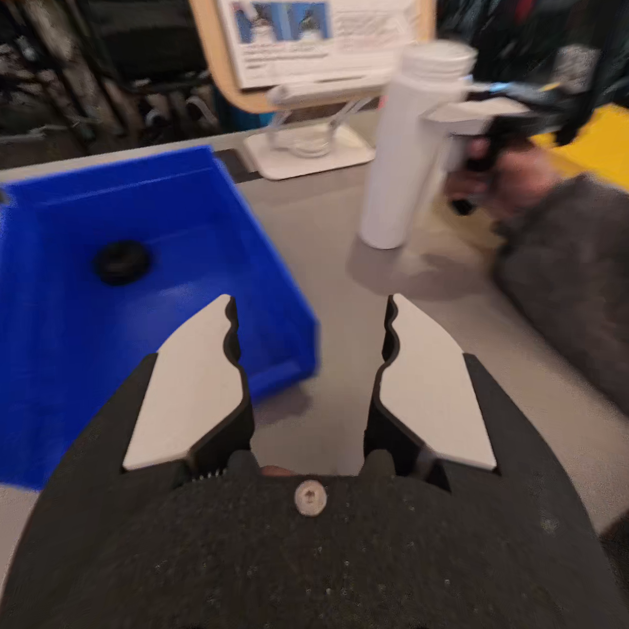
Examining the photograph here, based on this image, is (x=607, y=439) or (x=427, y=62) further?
(x=607, y=439)

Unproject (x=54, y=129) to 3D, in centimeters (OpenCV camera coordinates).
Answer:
(-182.3, -129.5, 185.1)

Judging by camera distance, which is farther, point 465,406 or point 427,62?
point 427,62

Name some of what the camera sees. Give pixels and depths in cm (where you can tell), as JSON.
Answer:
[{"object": "black lid", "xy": [121, 261], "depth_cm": 31.9}, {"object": "blue bin", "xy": [258, 258]}]

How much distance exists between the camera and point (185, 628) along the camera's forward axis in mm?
36

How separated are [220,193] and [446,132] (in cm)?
26.7

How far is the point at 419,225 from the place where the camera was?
411 millimetres

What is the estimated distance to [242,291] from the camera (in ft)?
1.078

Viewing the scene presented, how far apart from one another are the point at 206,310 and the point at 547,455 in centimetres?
11.4

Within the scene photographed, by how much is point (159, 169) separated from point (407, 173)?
0.288 m

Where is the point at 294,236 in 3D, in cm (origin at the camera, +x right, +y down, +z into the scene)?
(-3.0, -11.5, 38.8)

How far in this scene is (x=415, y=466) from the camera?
0.215 ft

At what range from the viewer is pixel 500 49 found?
240.5 cm

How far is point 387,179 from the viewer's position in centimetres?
29.8

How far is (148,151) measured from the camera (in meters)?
0.500

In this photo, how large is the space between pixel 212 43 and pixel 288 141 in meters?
0.230

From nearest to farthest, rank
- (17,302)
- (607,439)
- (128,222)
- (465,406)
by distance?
(465,406) → (17,302) → (607,439) → (128,222)

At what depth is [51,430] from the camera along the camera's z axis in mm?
192
